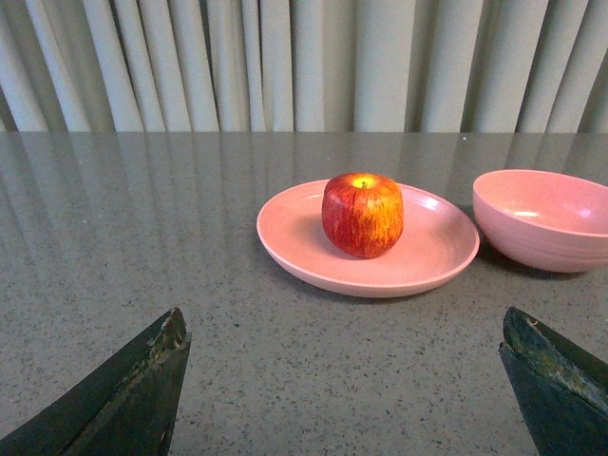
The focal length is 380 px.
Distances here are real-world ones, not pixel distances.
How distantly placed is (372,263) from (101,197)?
0.346 metres

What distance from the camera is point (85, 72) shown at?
689 mm

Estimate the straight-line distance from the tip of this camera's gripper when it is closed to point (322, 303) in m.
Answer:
0.192

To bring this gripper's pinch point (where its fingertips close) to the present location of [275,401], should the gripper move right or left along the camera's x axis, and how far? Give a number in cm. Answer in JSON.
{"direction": "left", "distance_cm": 2.5}

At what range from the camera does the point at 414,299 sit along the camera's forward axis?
296mm

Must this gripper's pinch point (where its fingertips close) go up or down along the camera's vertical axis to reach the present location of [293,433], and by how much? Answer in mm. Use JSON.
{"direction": "down", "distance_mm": 84}

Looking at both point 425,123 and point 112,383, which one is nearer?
point 112,383

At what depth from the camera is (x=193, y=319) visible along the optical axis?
0.901 ft

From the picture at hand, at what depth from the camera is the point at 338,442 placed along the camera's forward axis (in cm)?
19.5

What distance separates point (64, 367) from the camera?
0.773 ft

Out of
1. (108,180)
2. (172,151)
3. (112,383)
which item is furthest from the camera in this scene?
(172,151)

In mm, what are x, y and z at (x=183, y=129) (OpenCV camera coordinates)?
(-231, -200, 728)

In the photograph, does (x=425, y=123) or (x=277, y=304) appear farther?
(x=425, y=123)

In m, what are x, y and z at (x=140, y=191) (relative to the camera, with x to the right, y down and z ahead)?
(-0.208, -0.053, 0.481)

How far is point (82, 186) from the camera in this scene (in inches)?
19.41

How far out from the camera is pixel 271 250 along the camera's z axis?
0.303 metres

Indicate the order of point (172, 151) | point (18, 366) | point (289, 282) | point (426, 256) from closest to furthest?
point (18, 366)
point (289, 282)
point (426, 256)
point (172, 151)

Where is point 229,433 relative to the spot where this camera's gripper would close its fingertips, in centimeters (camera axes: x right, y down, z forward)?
(-4.8, 8.4, 9.6)

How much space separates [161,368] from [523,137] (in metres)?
0.802

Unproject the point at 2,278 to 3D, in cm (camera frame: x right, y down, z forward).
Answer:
(-25.5, 3.8, 31.7)

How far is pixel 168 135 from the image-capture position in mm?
708

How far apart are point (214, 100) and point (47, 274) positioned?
19.21 inches

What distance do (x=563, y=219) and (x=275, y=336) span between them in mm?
306

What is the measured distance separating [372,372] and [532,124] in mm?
706

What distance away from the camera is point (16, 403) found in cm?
21.4

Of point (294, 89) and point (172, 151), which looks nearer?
point (172, 151)

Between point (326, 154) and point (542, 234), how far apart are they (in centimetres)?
38.5
